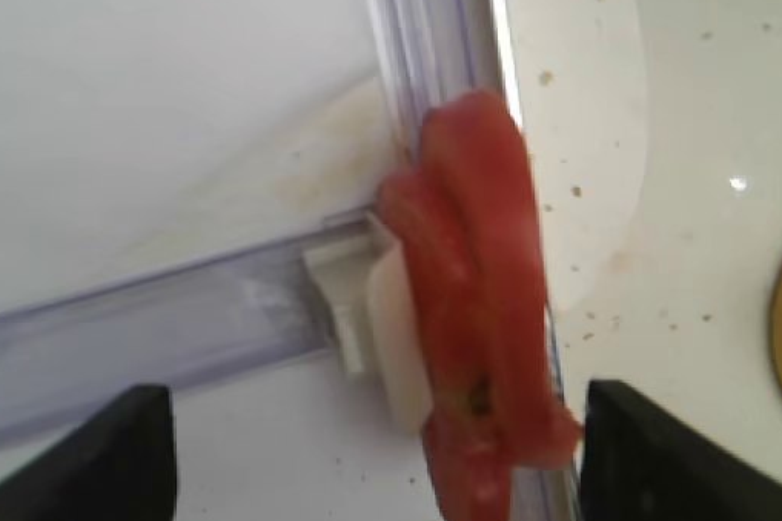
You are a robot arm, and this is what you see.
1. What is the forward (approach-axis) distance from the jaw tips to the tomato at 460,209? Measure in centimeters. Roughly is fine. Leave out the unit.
4
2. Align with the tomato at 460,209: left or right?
right
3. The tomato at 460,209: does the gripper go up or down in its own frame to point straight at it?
up
